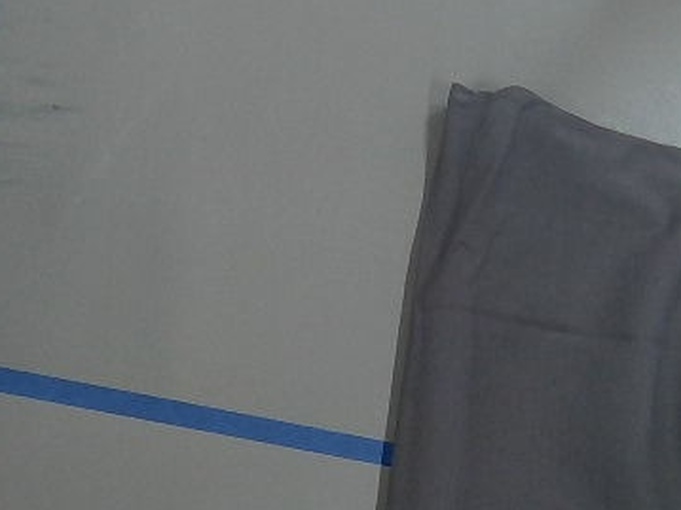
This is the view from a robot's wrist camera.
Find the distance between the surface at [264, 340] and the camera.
37.0 cm
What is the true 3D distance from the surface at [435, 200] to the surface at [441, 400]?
9.2 cm
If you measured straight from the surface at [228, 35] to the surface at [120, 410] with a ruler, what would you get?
17.9 cm
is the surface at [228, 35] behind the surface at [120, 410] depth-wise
Yes
